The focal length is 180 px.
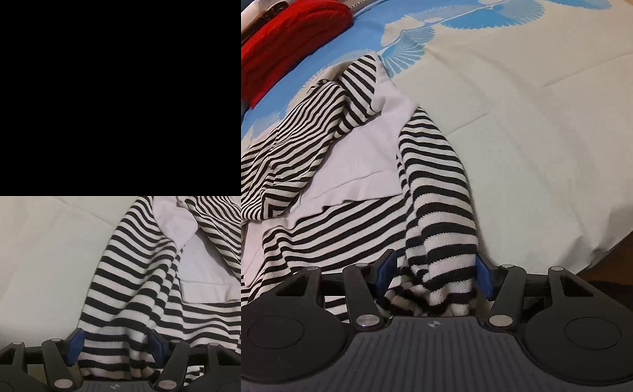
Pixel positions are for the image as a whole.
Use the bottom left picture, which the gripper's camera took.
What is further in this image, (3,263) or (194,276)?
(194,276)

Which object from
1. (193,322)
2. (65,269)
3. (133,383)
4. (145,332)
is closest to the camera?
(133,383)

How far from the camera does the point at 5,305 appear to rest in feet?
0.477

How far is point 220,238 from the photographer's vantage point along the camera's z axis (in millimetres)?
234

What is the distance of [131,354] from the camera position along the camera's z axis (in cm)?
14.9

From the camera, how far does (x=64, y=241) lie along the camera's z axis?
0.601ft

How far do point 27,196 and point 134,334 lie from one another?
20.8 centimetres

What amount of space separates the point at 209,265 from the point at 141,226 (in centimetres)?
12.0

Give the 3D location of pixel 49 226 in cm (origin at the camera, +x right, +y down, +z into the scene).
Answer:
(-8.2, -7.8, 18.1)

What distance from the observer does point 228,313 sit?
0.732ft

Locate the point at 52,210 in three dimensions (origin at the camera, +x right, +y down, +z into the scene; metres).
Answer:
(-0.083, -0.100, 0.187)

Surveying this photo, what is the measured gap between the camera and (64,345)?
0.322 ft

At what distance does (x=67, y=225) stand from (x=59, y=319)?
4.26 inches

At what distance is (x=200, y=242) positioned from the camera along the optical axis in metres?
0.250

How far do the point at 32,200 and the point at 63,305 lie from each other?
14.1cm

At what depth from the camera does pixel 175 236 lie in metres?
0.219

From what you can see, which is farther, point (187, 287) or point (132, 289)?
point (187, 287)
